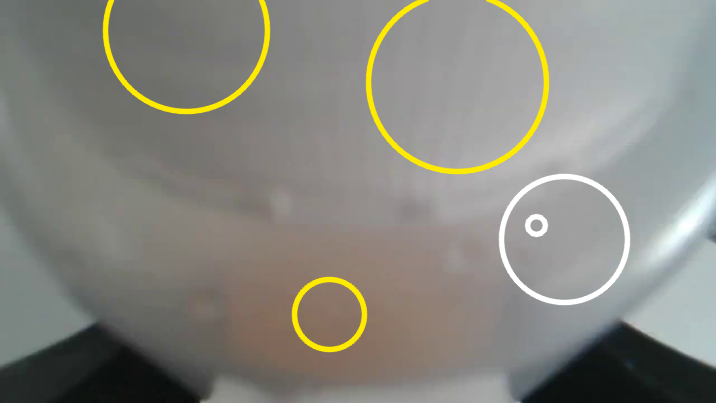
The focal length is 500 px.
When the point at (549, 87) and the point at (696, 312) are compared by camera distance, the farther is the point at (696, 312).
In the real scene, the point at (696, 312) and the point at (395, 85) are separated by 43.4 centimeters, point to point.
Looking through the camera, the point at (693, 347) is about 46.8 centimeters away.
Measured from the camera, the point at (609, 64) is 25.2 centimeters away.
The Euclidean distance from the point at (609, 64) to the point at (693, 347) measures 35.4 centimeters.
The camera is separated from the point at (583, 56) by 25.2 centimeters.
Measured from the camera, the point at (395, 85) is 23.7 centimeters away.
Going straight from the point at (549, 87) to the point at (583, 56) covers 2.7 centimeters.
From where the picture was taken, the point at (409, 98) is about 23.6 centimeters away.
